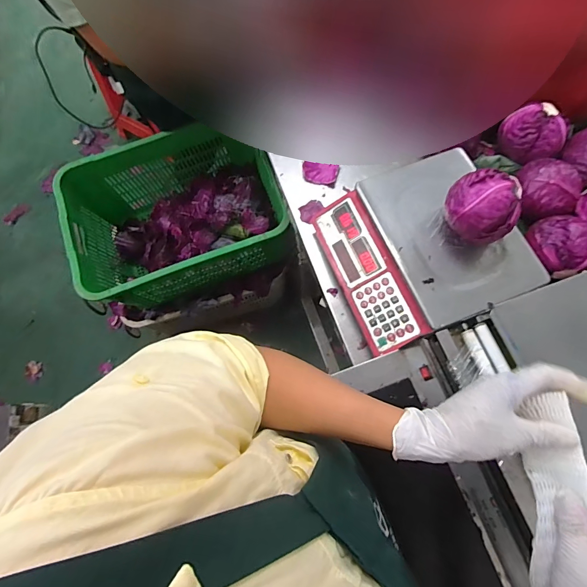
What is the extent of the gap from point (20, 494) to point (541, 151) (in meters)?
0.866

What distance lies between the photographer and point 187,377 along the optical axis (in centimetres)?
30.1

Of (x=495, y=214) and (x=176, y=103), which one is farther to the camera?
(x=176, y=103)

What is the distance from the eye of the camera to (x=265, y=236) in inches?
36.96

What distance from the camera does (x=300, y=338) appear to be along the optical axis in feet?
4.593

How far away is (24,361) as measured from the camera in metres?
1.645

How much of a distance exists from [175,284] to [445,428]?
3.043 ft

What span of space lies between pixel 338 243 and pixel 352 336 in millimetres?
170

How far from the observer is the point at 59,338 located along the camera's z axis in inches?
66.60

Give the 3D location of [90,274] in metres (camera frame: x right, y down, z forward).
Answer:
(-0.558, -0.054, 1.034)

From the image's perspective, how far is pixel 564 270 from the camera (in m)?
0.617

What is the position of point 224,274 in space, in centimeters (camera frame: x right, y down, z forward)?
(-21.0, -5.8, 114.4)

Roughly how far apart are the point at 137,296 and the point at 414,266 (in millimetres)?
831

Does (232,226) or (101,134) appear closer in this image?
(232,226)

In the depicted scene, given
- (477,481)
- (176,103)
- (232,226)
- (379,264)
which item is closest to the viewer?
(477,481)

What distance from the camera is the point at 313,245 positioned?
0.727m

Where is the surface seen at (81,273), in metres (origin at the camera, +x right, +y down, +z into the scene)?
(-0.568, -0.054, 1.011)

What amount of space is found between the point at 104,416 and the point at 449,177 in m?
0.643

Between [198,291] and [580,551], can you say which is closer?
[580,551]

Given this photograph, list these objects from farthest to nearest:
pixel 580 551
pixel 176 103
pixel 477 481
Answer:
1. pixel 176 103
2. pixel 477 481
3. pixel 580 551

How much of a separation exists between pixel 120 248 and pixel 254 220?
46.3 centimetres

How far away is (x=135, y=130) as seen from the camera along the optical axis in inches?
71.68

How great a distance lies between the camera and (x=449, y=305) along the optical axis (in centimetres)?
57.7
